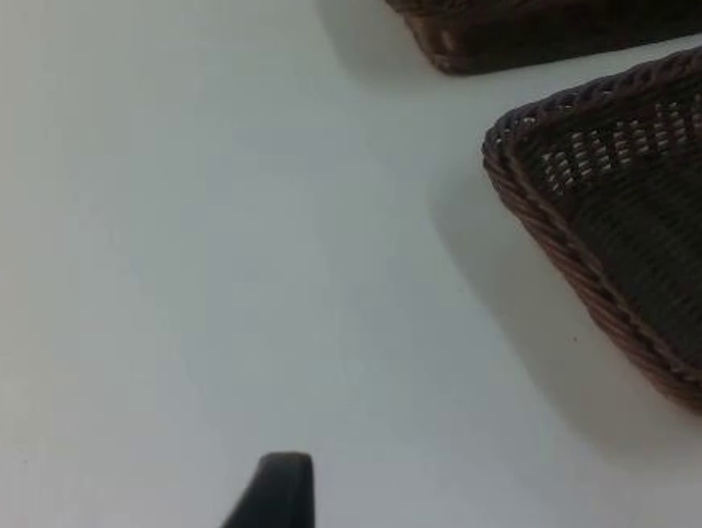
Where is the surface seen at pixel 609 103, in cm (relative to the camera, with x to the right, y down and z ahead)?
(13.2, -8.2, 50.4)

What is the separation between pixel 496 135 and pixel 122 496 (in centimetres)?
24.4

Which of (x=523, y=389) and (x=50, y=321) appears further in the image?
(x=50, y=321)

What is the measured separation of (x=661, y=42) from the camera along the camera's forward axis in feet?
2.04

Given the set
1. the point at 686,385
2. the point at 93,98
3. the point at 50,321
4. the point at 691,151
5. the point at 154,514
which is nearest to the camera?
the point at 686,385

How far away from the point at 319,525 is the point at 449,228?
18.1cm

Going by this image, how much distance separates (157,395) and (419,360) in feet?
0.41

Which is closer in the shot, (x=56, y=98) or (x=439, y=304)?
(x=439, y=304)

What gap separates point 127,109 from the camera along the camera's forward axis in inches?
23.55

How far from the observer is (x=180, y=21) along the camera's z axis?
653 mm

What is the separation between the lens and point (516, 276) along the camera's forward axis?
19.96 inches

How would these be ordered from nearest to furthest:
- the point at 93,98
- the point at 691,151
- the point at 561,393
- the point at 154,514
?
the point at 154,514, the point at 561,393, the point at 691,151, the point at 93,98

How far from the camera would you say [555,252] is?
0.44 meters

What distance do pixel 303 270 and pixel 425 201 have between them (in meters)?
0.08

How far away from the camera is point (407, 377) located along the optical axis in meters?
0.47

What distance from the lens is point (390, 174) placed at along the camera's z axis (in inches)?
21.95

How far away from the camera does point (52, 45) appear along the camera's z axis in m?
0.64

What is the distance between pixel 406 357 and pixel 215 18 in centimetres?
29.7

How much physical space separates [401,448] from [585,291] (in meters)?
0.11

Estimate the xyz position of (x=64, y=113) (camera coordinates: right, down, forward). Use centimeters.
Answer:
(-17.4, -9.2, 59.8)

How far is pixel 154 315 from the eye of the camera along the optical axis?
0.50m

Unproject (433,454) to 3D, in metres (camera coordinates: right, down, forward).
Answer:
(0.037, 0.086, 0.444)

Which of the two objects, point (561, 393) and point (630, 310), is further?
point (561, 393)
